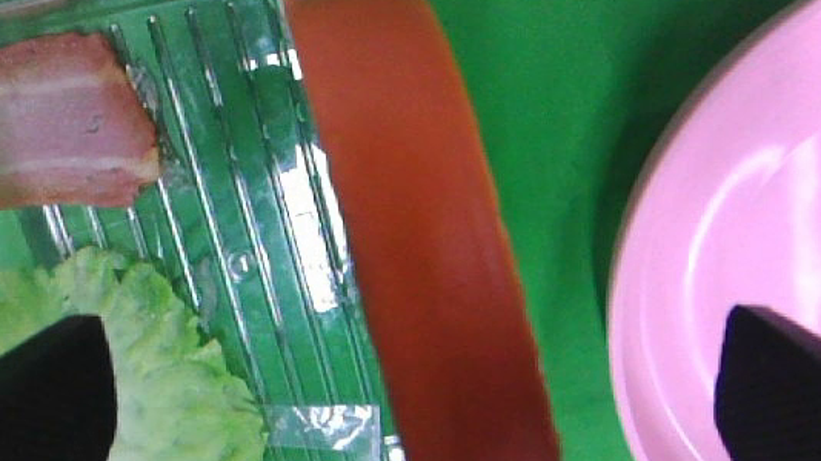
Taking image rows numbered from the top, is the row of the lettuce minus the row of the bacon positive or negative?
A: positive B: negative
A
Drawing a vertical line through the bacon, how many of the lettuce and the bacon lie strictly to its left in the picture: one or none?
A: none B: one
A
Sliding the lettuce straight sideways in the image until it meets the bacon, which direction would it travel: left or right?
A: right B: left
B
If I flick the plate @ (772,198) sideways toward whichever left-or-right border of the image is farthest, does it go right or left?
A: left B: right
A
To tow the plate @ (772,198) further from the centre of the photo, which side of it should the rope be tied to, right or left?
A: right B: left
A
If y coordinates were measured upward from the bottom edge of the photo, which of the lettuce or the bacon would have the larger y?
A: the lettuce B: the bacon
B
